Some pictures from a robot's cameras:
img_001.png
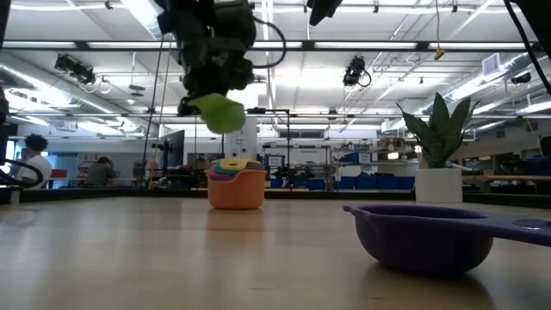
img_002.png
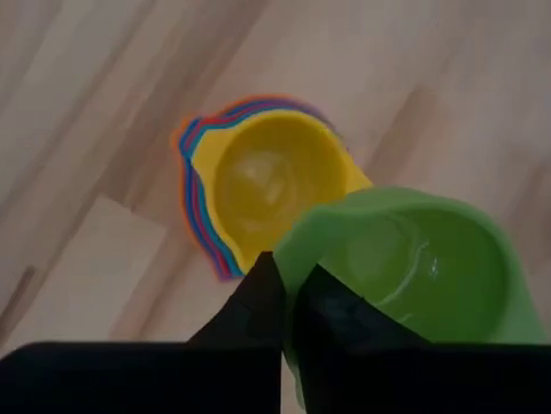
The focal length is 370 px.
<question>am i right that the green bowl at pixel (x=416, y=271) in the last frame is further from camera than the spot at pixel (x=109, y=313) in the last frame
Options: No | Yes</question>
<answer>No</answer>
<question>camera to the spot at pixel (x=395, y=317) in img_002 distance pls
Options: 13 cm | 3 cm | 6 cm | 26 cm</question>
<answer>13 cm</answer>
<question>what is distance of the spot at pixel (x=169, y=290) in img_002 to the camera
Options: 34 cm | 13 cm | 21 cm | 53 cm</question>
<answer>21 cm</answer>
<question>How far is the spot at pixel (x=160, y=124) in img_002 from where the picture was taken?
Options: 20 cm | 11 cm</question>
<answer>20 cm</answer>
